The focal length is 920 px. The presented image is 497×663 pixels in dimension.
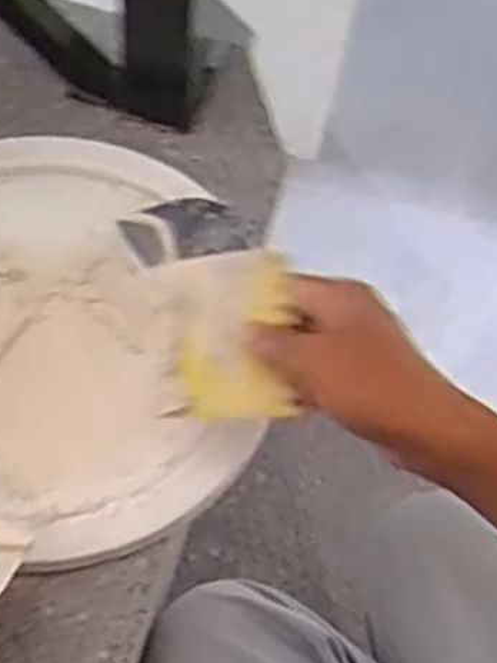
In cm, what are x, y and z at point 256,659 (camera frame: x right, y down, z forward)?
(0.4, 20.1, 55.3)

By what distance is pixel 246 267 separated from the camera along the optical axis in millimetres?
483

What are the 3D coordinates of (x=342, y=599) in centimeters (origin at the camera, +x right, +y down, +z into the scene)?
(7.2, 20.9, 71.1)

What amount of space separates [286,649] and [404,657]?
0.11 meters

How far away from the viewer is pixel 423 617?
2.102 ft

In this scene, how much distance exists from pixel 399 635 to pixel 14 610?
0.939 feet

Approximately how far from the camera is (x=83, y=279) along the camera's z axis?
594mm

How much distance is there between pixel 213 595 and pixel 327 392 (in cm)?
21.9

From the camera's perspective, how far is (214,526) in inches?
28.91

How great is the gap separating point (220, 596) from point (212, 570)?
0.394 feet

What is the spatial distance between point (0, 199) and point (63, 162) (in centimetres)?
5.2

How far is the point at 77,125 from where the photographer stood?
27.28 inches

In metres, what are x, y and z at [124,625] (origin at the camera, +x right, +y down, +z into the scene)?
(-0.070, 0.165, 0.504)

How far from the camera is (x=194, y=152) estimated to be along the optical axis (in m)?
0.68

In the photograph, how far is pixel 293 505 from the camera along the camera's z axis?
75.0 cm

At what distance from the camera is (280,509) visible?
74.5 centimetres

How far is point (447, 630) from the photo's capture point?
2.025 ft

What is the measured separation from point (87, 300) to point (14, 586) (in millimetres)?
188
